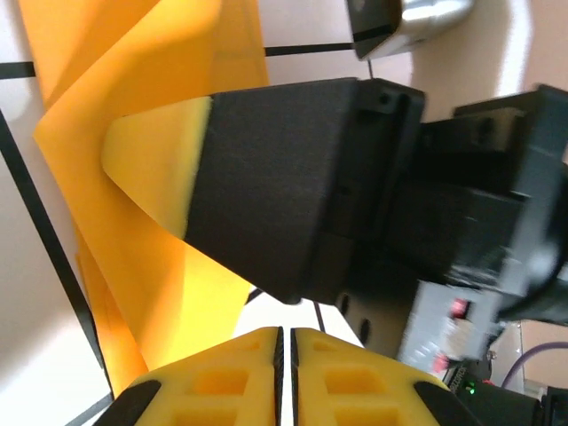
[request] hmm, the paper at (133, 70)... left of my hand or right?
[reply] left
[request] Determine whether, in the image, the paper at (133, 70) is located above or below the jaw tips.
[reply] above
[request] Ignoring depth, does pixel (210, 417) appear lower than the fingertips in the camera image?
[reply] yes
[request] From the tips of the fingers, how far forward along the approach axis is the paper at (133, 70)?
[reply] 51 millimetres
